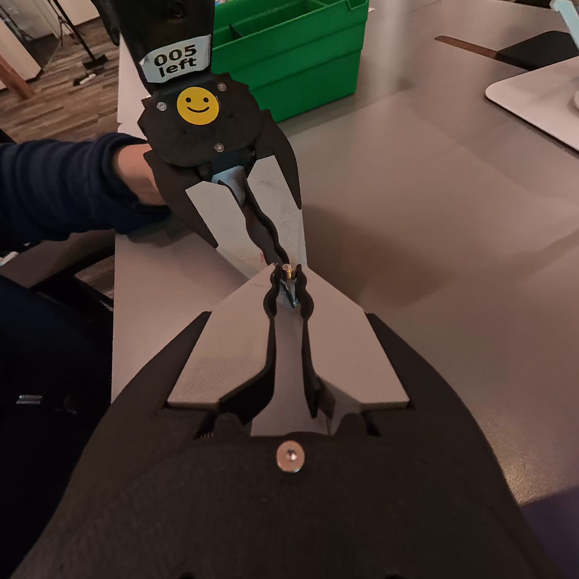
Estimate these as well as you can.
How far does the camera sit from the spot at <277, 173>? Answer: 16.3 cm
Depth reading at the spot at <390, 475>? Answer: 4.7 cm
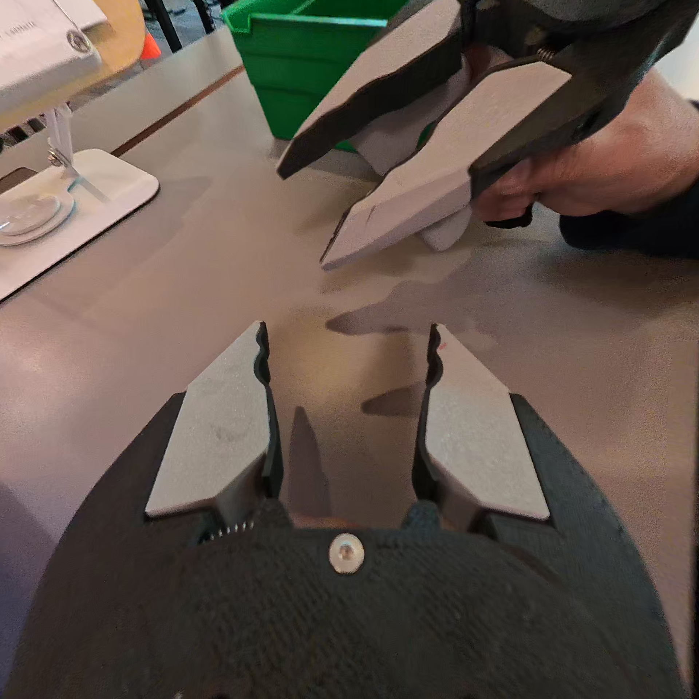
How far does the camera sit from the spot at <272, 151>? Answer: 33.5 cm
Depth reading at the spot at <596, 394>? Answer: 17.5 cm
